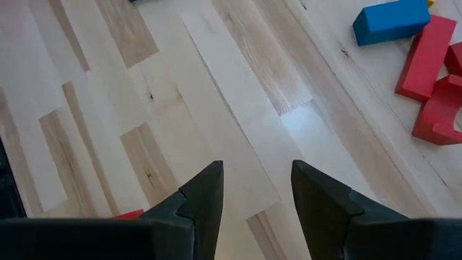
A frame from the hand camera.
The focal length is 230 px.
(1) If a right-to-left scan line sweeps across the photo, does it pass the gripper after or before the wider red block at pixel (434, 126)?
Solution: after
(2) Scanning upward from the bottom edge of the image, which of the blue block at pixel (392, 21) or the wider red block at pixel (434, 126) do you hit first?
Solution: the wider red block
